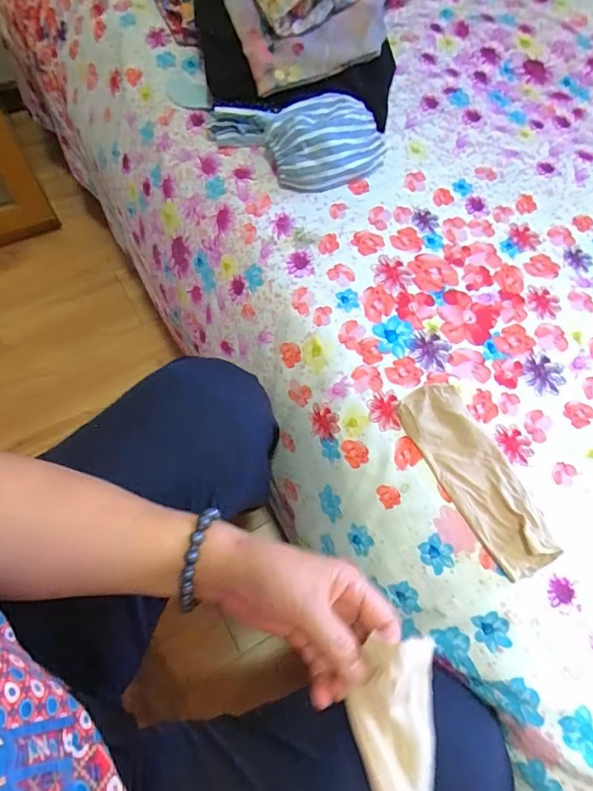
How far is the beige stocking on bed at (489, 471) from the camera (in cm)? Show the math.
Opposite edges: (416, 389), (540, 569)
True span ~ 19.3 cm
Apparent span = sqrt((540 - 416)**2 + (569 - 389)**2) = 219 px
Focal length ~ 470 px
Distance from the camera = focal length * true span / apparent span = 470 * 19.3 / 219 = 41.4 cm
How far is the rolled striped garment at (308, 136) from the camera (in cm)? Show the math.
Opposite edges: (211, 137), (374, 118)
True span ~ 18.4 cm
Apparent span = sqrt((374 - 211)**2 + (137 - 118)**2) = 164 px
Distance from the camera = focal length * true span / apparent span = 470 * 18.4 / 164 = 52.7 cm
